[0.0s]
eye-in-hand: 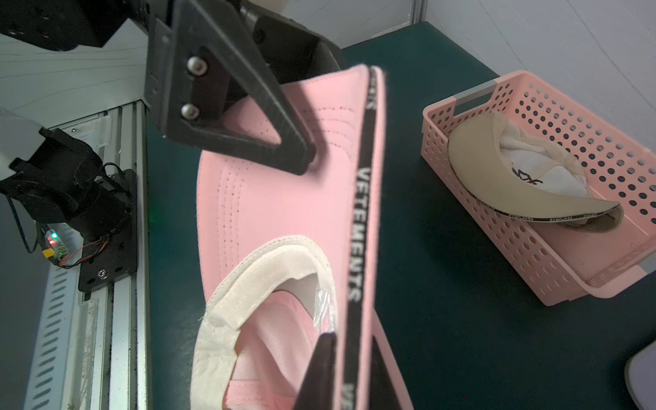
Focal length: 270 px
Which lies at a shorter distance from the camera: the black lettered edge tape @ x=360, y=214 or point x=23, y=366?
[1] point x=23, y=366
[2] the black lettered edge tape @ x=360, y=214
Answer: [2]
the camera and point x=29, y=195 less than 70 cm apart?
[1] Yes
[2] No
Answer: [1]
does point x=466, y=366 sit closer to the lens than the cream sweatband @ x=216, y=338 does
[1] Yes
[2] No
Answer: [2]
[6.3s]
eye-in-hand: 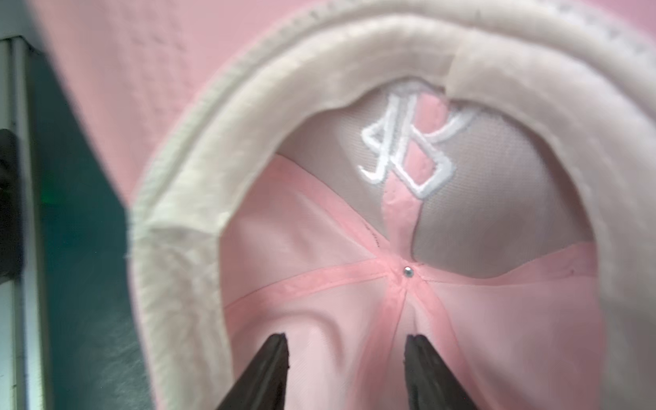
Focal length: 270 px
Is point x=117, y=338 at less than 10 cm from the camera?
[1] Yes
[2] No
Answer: [2]
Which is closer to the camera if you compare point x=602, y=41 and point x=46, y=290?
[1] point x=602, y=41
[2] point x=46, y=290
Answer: [1]
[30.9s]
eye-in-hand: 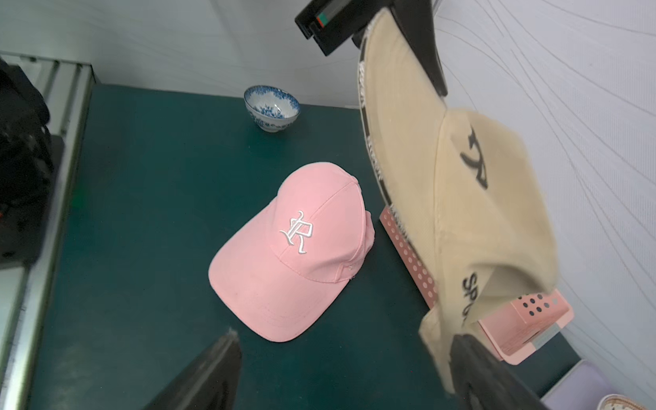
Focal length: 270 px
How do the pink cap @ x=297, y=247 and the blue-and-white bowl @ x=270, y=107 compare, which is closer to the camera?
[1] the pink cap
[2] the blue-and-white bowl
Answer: [1]
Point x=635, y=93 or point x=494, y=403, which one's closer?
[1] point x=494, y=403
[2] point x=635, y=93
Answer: [1]
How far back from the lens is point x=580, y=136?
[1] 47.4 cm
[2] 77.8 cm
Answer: [1]
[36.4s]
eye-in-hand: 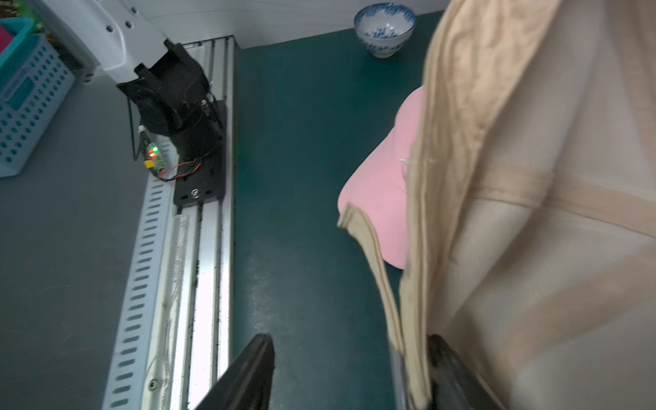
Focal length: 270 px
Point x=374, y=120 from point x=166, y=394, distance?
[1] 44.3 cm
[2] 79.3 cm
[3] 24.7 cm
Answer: [1]
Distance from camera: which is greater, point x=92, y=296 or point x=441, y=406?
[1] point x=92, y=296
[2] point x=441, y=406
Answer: [1]
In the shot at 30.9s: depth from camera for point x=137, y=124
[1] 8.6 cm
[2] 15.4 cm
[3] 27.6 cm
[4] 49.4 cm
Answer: [4]
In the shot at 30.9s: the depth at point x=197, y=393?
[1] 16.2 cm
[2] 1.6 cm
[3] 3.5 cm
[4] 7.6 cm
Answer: [4]
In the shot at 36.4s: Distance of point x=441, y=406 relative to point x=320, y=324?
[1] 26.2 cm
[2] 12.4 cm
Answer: [1]
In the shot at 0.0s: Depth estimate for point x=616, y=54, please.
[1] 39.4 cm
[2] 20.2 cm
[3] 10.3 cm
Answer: [1]
